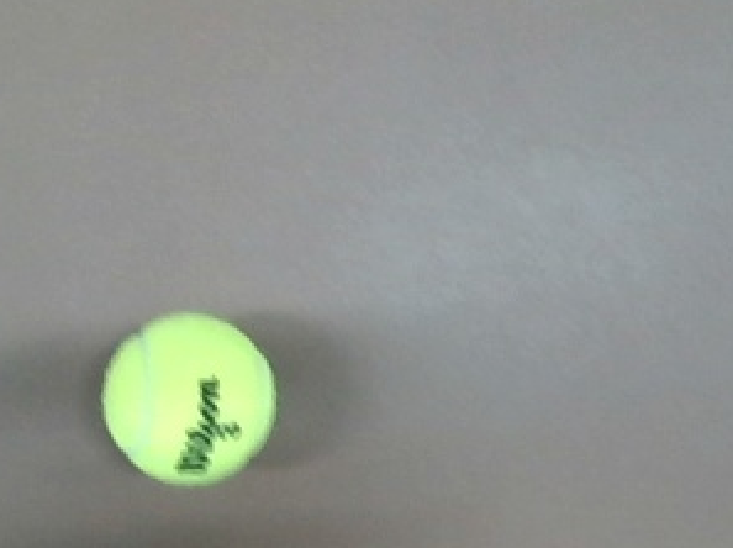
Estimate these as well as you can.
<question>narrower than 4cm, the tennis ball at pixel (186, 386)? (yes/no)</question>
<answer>No</answer>
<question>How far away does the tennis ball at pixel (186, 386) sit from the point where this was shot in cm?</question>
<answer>36.4cm</answer>
